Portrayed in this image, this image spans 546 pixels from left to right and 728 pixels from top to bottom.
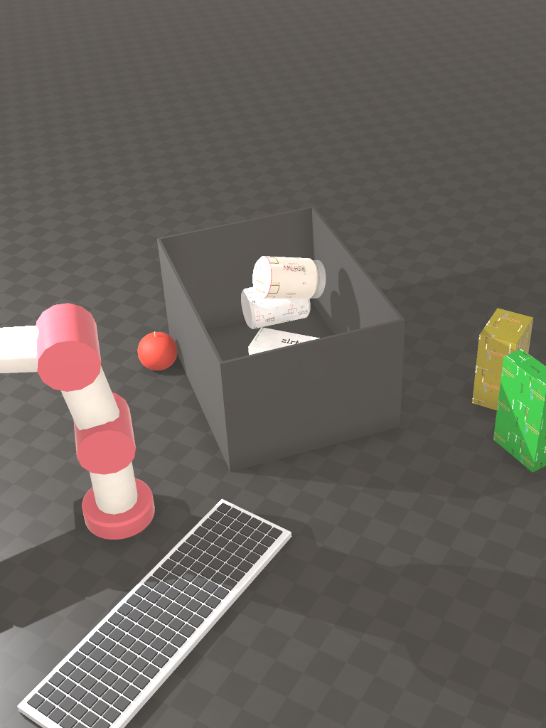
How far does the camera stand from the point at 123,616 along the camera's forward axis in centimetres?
134.8

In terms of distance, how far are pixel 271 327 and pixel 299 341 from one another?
0.189 m

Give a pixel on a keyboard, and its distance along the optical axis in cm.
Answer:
(156, 623), 133.2 cm

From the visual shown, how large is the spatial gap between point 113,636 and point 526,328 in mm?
818

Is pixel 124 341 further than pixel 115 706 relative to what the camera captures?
Yes

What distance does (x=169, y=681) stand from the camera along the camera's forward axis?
127.8 cm

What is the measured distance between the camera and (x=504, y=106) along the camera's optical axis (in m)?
2.691

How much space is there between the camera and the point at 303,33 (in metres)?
3.228

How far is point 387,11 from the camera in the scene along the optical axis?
11.053 feet

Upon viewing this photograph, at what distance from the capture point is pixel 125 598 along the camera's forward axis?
1.372 metres

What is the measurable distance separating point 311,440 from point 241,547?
25.0 cm

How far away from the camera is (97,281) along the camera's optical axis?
206.1 cm

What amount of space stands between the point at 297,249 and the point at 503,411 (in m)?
0.528

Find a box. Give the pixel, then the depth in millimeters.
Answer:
(493, 350), 1611 millimeters

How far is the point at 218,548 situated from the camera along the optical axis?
1.434 metres

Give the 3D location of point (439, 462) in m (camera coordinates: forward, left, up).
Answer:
(1.583, -0.269, -0.159)

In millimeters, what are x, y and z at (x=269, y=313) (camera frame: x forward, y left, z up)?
(1732, 7, 90)

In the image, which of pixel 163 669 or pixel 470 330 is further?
pixel 470 330

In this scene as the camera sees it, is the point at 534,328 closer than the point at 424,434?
No
